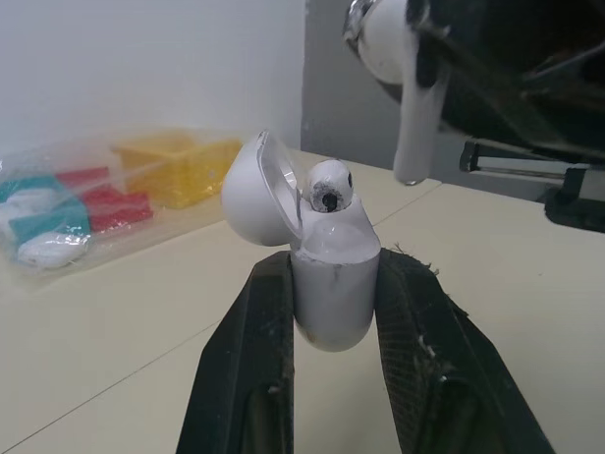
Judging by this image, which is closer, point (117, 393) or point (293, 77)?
point (117, 393)

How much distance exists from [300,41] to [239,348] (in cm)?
88.0

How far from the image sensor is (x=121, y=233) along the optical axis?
1.369 feet

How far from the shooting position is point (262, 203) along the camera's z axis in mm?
78

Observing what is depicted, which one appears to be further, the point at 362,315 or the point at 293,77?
the point at 293,77

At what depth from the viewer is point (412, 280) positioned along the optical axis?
75 mm

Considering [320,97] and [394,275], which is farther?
[320,97]

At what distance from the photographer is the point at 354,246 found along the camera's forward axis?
81 mm

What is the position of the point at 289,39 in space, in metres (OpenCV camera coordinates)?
(-0.028, -0.395, 0.814)

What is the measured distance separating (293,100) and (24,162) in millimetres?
546

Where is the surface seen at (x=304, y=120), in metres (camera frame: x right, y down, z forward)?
(0.006, -0.247, 0.900)

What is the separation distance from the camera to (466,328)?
6.5 centimetres

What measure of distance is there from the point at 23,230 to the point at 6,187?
133 mm

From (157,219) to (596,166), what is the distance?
0.44m

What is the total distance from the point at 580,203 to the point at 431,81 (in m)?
0.05

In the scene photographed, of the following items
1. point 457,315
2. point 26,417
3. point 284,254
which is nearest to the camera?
point 457,315

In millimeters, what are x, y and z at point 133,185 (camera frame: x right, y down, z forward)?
(-196, -48, 447)

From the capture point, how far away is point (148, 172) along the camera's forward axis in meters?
0.46

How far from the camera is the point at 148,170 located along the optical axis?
0.45 m

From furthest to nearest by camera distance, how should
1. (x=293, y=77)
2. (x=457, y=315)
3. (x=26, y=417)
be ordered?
(x=293, y=77) > (x=26, y=417) > (x=457, y=315)

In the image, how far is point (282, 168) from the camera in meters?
0.09

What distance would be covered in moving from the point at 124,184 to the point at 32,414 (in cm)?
27.4

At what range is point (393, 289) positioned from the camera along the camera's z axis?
7.6 cm
